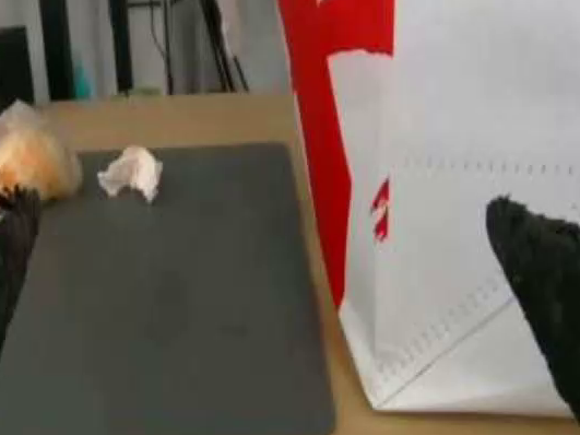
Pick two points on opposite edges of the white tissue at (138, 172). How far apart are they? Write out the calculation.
Real size ≈ 5.2 cm
Edge pixels: (106, 168), (159, 176)
Size in the image = sqrt((159 - 106)^2 + (176 - 168)^2) = 54 px
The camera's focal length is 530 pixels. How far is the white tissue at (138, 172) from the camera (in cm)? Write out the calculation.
Depth = focal length * real size / size in the image = 530 * 5.2 / 54 = 51.0 cm
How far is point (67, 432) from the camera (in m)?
0.275
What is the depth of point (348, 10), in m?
0.245
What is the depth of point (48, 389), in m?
0.299
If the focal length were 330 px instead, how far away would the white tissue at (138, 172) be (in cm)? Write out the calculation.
Depth = focal length * real size / size in the image = 330 * 5.2 / 54 = 31.8 cm
